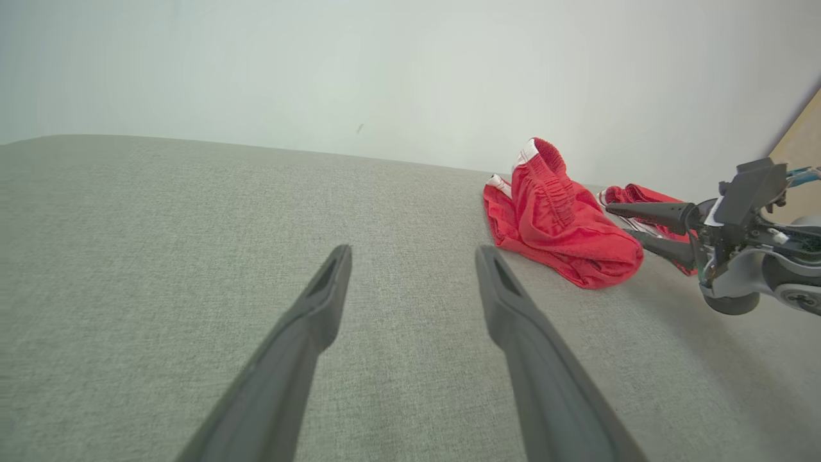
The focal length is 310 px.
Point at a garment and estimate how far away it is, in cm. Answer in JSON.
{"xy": [557, 225], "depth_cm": 28.6}
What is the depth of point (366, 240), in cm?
27.1
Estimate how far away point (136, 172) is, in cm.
28.4
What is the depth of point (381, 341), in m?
0.202
